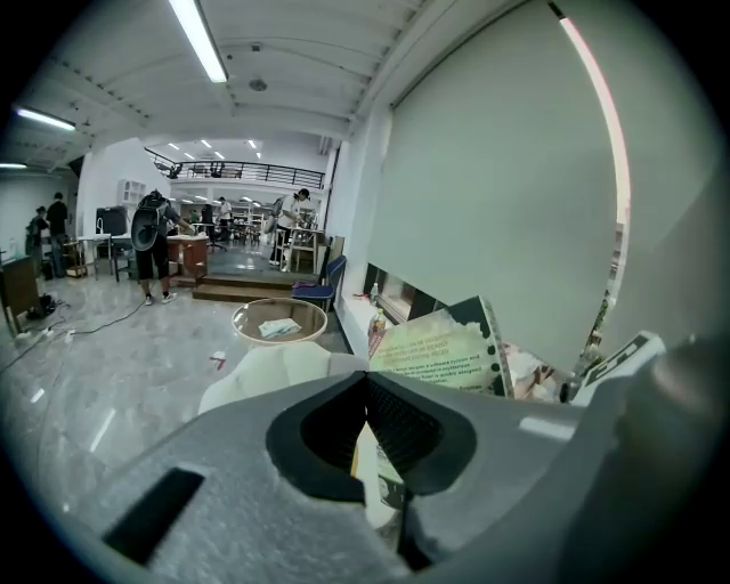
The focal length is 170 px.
Looking through the camera, the point at (350, 159) is about 2.10 metres away.
A string stretched from the point at (354, 257) to the point at (350, 159) would measure 1.53 metres.
Along the camera's viewing axis, the point at (218, 357) is 1.06 metres out.
Measured point to point, the point at (240, 330) and the point at (300, 306) are 0.49 metres apart.
The z-distance from the camera to the point at (240, 330) is 0.80 metres.
Between the point at (300, 306) and the point at (253, 299), the more distant from the lens is the point at (253, 299).
Relative to the camera, the point at (354, 257) sits at a depth of 1.77 metres.
